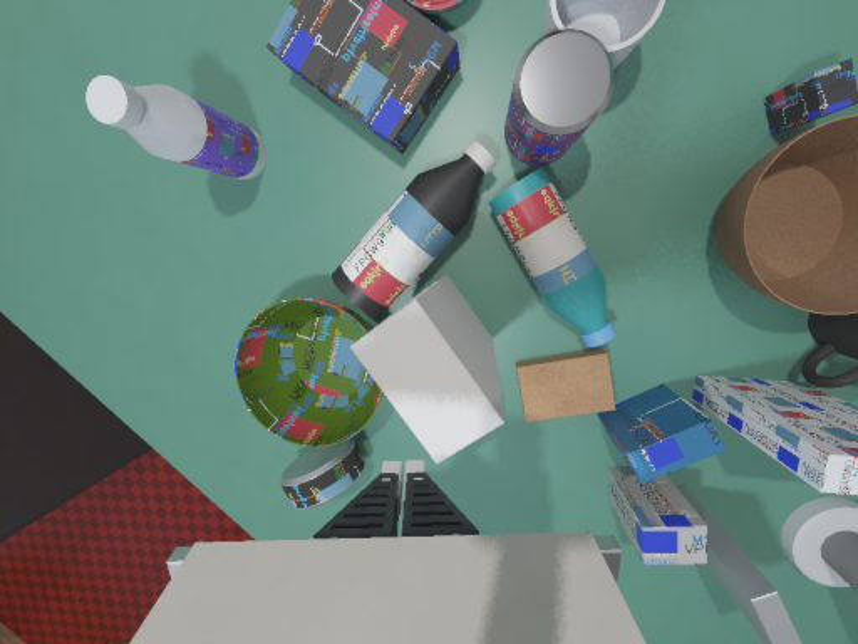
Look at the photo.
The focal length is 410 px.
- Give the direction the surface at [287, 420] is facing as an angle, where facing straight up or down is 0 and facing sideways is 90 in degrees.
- 76°
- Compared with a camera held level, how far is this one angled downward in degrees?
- 78°
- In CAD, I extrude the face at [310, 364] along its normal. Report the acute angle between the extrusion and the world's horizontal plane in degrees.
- 90°
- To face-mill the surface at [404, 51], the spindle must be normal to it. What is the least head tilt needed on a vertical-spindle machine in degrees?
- 0°
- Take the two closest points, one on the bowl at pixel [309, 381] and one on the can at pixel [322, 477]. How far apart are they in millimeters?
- 16 mm
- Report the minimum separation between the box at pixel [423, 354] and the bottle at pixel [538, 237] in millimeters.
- 63 mm
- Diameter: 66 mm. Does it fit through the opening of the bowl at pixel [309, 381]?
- Yes
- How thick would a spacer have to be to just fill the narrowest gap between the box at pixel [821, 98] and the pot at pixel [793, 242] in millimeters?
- 8 mm
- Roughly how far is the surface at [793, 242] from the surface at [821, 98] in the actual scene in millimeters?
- 125 mm
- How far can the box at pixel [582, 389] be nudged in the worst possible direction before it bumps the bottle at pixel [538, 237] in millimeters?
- 13 mm
